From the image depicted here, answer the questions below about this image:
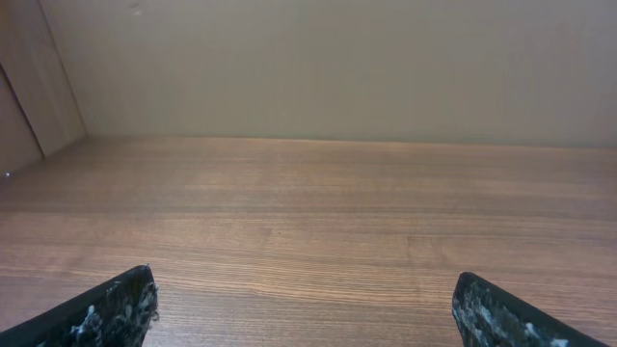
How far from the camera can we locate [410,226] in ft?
1.275

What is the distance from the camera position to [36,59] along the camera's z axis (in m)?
0.553

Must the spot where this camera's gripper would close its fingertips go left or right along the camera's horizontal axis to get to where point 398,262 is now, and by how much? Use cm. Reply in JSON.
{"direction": "right", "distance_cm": 9.8}

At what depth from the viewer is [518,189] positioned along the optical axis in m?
0.462

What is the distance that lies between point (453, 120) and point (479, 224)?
272mm

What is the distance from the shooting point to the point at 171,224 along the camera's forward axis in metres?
0.399

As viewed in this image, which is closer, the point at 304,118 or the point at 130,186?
the point at 130,186

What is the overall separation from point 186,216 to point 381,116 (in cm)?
39.8

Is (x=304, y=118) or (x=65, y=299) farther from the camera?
(x=304, y=118)

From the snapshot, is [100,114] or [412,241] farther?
[100,114]

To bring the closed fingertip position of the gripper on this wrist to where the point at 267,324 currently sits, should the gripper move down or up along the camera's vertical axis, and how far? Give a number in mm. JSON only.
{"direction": "down", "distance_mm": 98}

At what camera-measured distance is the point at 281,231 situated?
38.4cm

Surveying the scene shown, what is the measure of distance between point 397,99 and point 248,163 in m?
0.303

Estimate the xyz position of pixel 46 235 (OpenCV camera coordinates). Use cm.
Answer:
(-32.3, 7.6, 38.1)

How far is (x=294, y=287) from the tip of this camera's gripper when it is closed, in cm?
22.9

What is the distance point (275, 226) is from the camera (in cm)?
39.3

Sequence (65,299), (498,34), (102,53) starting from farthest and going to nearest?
(102,53) > (498,34) > (65,299)

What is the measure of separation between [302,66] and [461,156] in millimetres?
331

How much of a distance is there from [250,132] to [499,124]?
1.611ft

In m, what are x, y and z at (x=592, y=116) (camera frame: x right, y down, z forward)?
(0.521, -0.107, 0.569)

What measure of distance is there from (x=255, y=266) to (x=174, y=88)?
446 mm

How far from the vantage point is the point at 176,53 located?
586mm

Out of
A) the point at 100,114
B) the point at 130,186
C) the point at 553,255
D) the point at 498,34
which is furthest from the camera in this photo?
the point at 100,114

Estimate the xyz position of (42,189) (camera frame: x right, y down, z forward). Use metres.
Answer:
(-0.411, 0.023, 0.477)

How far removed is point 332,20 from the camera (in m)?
0.534

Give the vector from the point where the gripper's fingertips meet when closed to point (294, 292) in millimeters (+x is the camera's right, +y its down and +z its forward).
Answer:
(-13, 81, 208)

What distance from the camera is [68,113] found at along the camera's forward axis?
0.625 metres
